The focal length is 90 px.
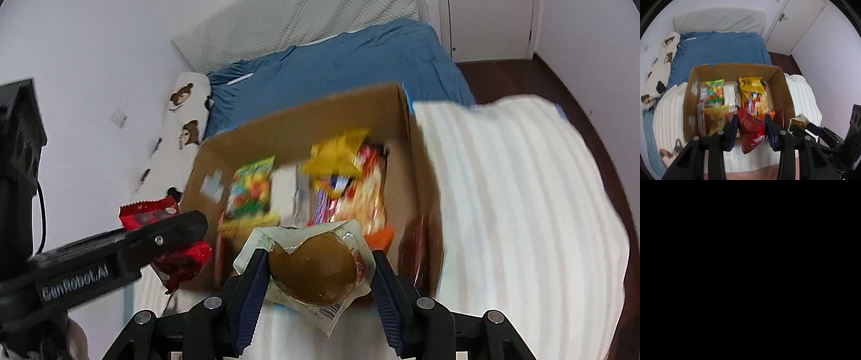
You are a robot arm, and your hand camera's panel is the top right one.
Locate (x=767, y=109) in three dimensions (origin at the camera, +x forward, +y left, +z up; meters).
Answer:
(0.305, -0.061, -0.058)

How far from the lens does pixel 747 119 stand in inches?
4.11

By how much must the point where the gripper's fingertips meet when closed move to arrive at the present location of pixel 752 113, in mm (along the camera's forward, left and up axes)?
(151, -7, -31)

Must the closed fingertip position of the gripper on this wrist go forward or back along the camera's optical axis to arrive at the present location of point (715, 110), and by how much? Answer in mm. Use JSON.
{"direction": "forward", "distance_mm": 126}

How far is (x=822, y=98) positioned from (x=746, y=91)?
1.742 metres

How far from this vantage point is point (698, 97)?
27.8 centimetres

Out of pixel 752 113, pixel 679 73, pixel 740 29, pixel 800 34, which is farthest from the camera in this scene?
pixel 800 34

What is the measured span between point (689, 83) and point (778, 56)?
198.6 centimetres

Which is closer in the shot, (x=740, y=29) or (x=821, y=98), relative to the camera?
(x=740, y=29)

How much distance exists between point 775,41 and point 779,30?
29.6 centimetres

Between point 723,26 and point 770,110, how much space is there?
1339 millimetres

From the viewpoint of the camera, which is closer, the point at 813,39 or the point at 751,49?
the point at 751,49

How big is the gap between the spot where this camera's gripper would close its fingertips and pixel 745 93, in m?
0.177

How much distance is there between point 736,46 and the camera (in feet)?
3.021

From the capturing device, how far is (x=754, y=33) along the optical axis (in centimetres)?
113.2

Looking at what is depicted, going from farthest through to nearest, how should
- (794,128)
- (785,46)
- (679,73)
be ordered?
(785,46) → (679,73) → (794,128)

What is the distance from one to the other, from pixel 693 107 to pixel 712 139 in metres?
0.238

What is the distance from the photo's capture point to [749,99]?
294 millimetres

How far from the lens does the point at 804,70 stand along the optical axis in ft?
5.336

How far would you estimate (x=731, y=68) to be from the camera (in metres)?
0.276

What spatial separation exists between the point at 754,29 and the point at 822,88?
1674 mm

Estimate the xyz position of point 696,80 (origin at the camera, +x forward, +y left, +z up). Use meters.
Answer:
(0.262, 0.201, 0.046)

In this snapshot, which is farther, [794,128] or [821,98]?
[821,98]

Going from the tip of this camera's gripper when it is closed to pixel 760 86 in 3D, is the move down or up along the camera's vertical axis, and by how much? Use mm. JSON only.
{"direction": "up", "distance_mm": 59}

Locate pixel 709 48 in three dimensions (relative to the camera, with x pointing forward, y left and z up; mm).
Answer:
(807, 490, 520)

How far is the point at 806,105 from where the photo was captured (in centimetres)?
36.6

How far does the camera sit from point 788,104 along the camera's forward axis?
27.1 centimetres
